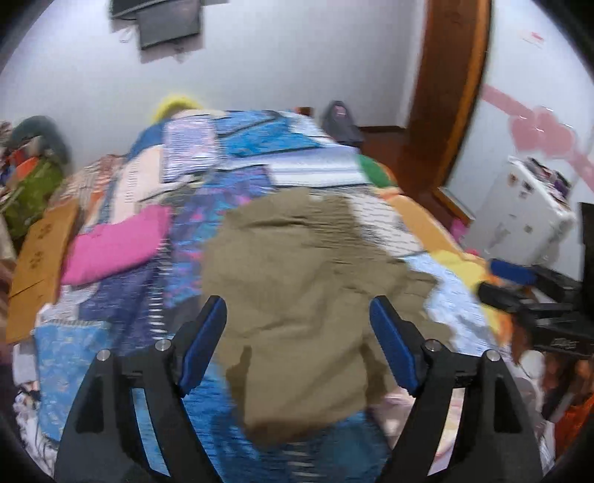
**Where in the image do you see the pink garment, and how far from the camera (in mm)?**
(x=114, y=245), 341 millimeters

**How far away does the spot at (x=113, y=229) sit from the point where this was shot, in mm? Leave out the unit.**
375

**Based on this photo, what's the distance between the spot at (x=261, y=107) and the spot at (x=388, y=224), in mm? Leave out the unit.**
1481

